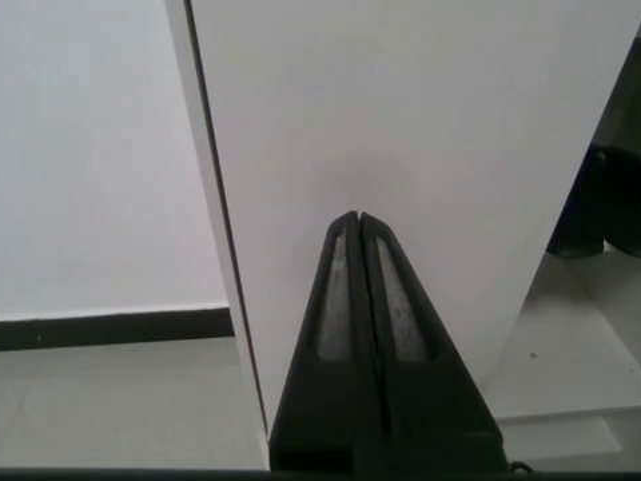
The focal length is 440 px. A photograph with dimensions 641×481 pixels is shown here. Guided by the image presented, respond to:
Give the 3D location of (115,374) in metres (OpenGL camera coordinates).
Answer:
(-0.340, -0.222, -0.726)

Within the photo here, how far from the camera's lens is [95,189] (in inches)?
23.10

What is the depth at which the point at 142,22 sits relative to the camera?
1.533 ft

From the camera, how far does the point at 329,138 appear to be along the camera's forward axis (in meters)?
0.260

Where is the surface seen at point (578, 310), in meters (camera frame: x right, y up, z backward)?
(0.380, -0.103, -0.641)

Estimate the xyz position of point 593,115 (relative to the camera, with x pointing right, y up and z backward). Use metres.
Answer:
(0.169, 0.077, -0.271)

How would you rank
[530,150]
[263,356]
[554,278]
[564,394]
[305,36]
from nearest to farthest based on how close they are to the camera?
[305,36] → [530,150] → [263,356] → [564,394] → [554,278]

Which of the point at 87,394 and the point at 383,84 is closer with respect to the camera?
the point at 383,84

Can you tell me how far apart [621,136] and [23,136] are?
0.768m

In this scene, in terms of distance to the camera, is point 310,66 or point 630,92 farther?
point 630,92

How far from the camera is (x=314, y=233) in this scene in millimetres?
304

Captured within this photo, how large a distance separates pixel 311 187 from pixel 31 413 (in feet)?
2.201

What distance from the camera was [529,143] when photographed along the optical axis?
0.279 metres

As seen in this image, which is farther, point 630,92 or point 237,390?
point 237,390

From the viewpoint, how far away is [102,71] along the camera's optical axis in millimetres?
495

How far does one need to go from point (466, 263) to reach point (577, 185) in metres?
0.237

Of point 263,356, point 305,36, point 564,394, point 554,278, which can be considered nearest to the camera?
point 305,36

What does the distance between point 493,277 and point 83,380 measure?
26.51 inches

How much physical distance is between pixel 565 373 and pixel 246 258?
0.484m

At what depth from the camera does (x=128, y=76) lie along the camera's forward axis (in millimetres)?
500

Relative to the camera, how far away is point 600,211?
0.466m

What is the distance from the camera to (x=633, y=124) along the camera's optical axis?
566 mm

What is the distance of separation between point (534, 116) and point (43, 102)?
521 millimetres
